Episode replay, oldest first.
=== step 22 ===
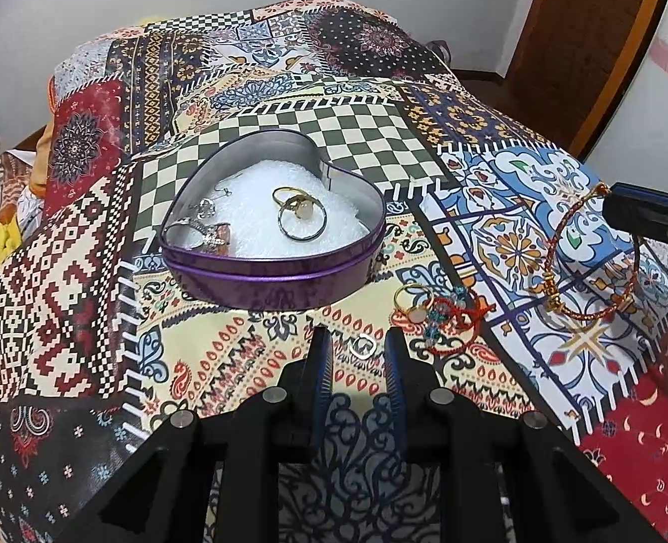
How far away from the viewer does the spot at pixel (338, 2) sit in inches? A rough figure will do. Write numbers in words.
nineteen inches
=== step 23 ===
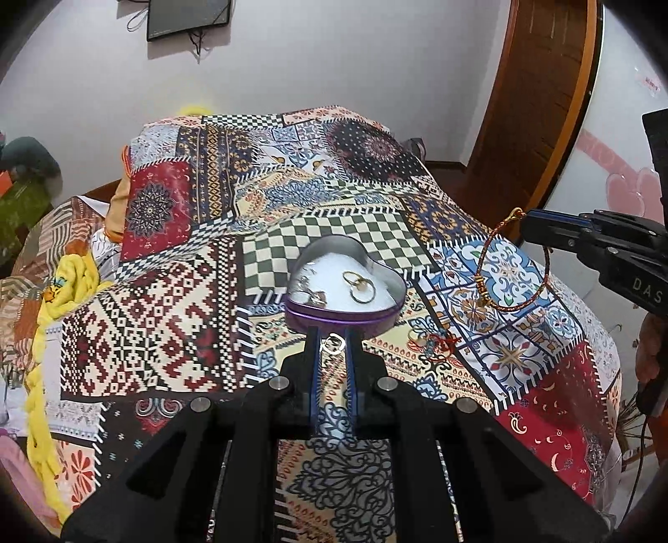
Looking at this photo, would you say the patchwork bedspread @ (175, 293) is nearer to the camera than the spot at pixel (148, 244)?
yes
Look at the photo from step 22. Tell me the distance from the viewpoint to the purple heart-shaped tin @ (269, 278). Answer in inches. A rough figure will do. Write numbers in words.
five inches
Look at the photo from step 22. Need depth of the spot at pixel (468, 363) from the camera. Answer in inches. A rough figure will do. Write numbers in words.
five inches
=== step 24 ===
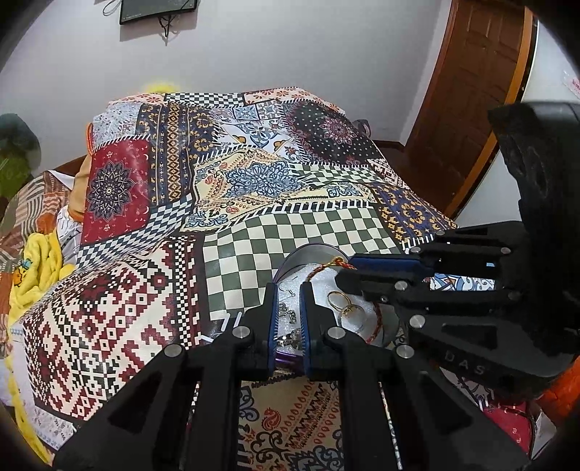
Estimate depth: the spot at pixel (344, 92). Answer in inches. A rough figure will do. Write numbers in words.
fifty-three inches
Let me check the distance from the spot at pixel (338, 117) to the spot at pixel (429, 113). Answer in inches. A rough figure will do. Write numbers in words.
sixty-one inches
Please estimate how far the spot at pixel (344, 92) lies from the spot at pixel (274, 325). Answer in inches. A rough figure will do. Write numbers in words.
sixty-seven inches
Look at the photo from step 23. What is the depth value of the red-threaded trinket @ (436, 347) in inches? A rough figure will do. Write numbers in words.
eight inches
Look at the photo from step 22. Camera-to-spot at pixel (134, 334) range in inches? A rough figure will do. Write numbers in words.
five inches
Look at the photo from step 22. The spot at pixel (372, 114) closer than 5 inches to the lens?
no
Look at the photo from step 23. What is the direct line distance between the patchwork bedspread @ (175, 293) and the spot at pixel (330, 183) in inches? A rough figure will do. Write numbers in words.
thirteen inches
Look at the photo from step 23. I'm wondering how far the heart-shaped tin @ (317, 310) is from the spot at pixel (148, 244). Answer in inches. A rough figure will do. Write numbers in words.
sixteen inches
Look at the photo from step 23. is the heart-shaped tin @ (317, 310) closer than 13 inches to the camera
yes
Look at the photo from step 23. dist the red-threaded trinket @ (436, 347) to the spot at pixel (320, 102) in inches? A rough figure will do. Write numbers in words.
fifty-seven inches
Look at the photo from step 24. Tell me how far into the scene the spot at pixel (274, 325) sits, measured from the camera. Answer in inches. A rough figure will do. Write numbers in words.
three inches
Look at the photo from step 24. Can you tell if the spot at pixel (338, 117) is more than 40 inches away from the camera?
no
